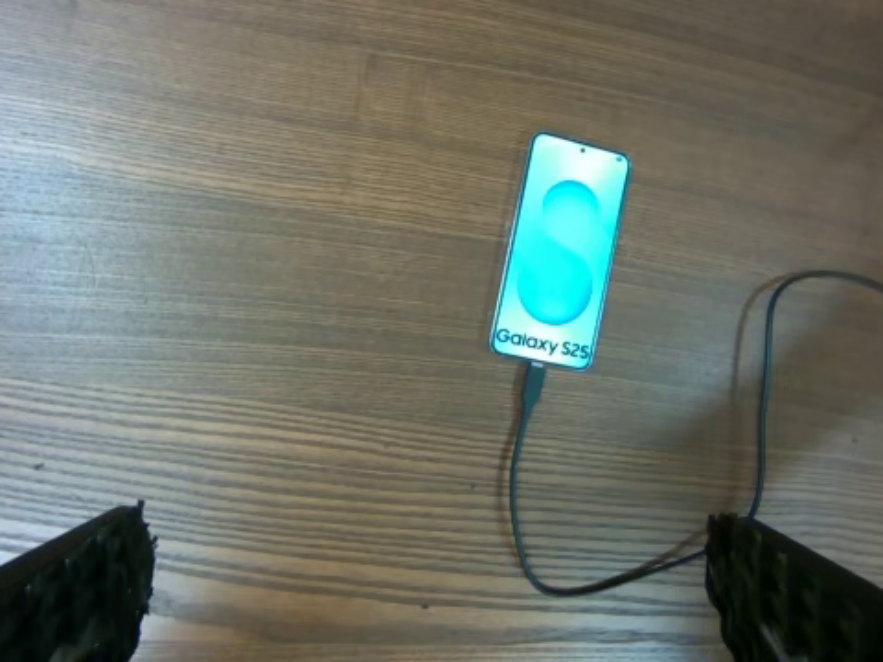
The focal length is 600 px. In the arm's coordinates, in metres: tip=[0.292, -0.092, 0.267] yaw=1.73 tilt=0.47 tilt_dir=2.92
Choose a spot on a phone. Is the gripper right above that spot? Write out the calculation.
Phone: at (547, 315)
Spot straight below the gripper: (354, 378)
Gap right in the picture ≈ 0.125 m
Gap up in the picture ≈ 0.041 m
Picture right, in the arm's axes = (cos(yaw), sin(yaw)) = (cos(1.73), sin(1.73)) = (-0.159, 0.987)
Picture up, in the arm's axes = (-sin(yaw), cos(yaw)) = (-0.987, -0.159)
Move = gap right * picture right + gap up * picture up = 0.125 * (-0.159, 0.987) + 0.041 * (-0.987, -0.159) = (-0.060, 0.117) m
Goal = tip + move = (0.292, -0.092) + (-0.060, 0.117) = (0.232, 0.025) m
Length of the move = sqrt((-0.060)^2 + 0.117^2) = 0.131 m
Lined up (within 0.02 m)? 0.131 >= 0.02, so no
